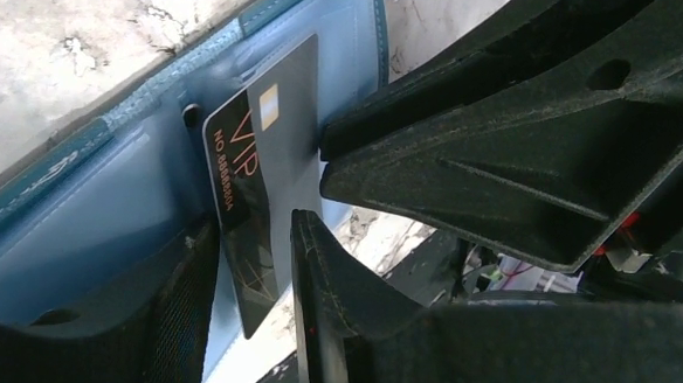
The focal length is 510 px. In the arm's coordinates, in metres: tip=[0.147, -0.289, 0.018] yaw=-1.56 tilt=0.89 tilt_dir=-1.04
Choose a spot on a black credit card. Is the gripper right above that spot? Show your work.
Black credit card: pixel (261, 130)
Spot straight below the gripper: (253, 219)
Offset right in the image ≈ 0.005 m
Offset up in the image ≈ 0.027 m
Image right, in the arm's axes = (cos(yaw), sin(yaw)) = (cos(-1.56), sin(-1.56)) = (0.011, -1.000)
Image up, in the arm's axes = (-sin(yaw), cos(yaw)) = (1.000, 0.011)
Move = offset right * image right + offset up * image up = 0.005 * (0.011, -1.000) + 0.027 * (1.000, 0.011) = (0.027, -0.005) m
Goal = tip + move = (0.147, -0.289) + (0.027, -0.005) = (0.174, -0.294) m
Distance to move = sqrt(0.027^2 + (-0.005)^2) = 0.027 m
Lined up (within 0.02 m)? 0.027 >= 0.02, so no
